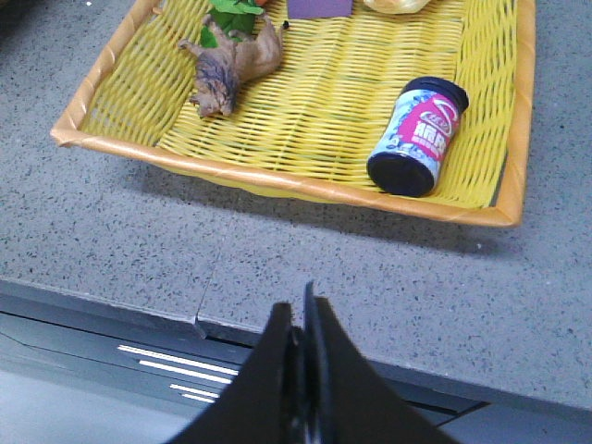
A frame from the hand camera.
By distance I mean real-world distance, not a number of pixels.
Give me the direct distance from the point at (282, 267) to the point at (94, 146).
roughly 14.2 centimeters
Report the depth value at the point at (245, 295).
I'd estimate 30.1 centimeters.
closer one? the point at (233, 192) / the point at (525, 302)
The nearer one is the point at (525, 302).
Next: the point at (94, 146) or the point at (236, 210), which is closer to the camera?
The point at (94, 146) is nearer.
